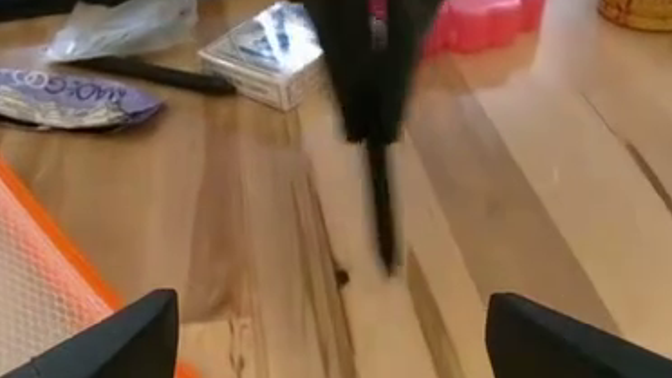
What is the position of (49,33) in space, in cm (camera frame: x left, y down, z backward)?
(20.6, -11.2, -40.7)

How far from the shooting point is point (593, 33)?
379 millimetres

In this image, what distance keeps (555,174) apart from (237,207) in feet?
0.489

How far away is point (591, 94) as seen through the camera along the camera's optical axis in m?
0.331

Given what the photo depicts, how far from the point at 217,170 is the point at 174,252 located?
0.184 ft

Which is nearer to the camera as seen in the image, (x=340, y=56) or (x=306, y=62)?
(x=340, y=56)

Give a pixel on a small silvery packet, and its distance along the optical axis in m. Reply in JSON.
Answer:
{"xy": [273, 51], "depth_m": 0.342}

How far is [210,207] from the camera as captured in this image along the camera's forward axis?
0.273 m

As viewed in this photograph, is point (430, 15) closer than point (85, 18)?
Yes

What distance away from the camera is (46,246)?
0.774ft

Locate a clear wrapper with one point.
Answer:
(121, 22)

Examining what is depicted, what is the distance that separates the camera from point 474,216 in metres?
0.265

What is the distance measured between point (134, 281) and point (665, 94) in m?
0.288

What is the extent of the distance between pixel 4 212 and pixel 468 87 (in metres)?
0.249

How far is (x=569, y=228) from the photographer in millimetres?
258

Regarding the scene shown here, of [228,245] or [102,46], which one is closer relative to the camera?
[228,245]

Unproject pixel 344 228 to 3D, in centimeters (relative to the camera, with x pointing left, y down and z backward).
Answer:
(-0.3, 1.8, -26.1)

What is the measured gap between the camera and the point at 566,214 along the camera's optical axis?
26.4 centimetres

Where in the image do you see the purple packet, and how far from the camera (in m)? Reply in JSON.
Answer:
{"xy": [49, 94], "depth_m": 0.330}

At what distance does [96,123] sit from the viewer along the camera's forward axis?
12.36 inches
